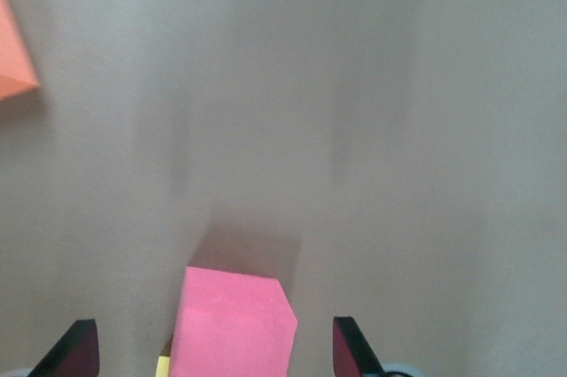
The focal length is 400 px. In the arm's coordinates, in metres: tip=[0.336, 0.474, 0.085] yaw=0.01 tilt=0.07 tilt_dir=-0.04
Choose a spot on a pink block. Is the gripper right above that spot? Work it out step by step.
Pink block: at (235, 327)
Where the gripper would land: (214, 294)
Offset right in the image ≈ 0.009 m
Offset up in the image ≈ -0.012 m
Image right, in the arm's axes = (cos(yaw), sin(yaw)) = (cos(0.01), sin(0.01)) = (1.000, 0.010)
Image up, in the arm's axes = (-sin(yaw), cos(yaw)) = (-0.010, 1.000)
Move = offset right × image right + offset up × image up = 0.009 × (1.000, 0.010) + (-0.012) × (-0.010, 1.000) = (0.009, -0.012) m
Target = tip + move = (0.336, 0.474) + (0.009, -0.012) = (0.345, 0.462) m
Length of the move = √(0.009² + (-0.012)²) = 0.015 m
Lined up (within 0.02 m)? 0.015 < 0.02, so yes
